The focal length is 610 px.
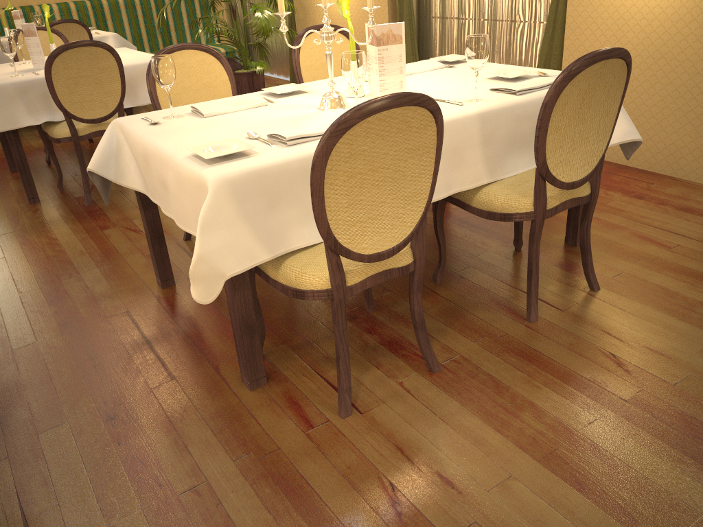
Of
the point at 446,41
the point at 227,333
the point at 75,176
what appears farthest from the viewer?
the point at 446,41

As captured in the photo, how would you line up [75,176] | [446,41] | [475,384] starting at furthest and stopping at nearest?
[446,41]
[75,176]
[475,384]

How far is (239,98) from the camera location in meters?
2.48

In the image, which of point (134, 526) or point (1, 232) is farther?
point (1, 232)

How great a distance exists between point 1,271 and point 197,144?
1.66 metres

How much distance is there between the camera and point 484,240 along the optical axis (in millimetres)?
2933

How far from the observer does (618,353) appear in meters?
2.07

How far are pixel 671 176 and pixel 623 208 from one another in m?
0.62

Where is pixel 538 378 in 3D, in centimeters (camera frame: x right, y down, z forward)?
(61, 37, 198)

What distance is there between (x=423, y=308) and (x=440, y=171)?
591mm

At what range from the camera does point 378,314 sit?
240 cm

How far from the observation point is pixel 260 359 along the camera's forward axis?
1998 millimetres

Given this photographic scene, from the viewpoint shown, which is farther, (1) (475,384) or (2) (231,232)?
(1) (475,384)

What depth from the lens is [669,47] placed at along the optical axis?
331 cm

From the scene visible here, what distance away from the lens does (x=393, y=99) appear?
149cm

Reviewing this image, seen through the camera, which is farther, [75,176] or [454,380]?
[75,176]

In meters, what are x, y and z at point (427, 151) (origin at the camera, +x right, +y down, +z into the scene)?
(0.21, -0.31, 1.69)

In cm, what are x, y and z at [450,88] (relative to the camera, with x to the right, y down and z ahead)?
(40, -71, 248)

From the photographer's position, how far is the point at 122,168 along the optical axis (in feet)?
7.68

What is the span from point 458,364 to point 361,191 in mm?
778

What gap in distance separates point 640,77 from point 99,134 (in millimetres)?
3212

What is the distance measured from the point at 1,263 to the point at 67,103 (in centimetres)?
104

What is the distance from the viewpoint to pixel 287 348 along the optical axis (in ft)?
7.32
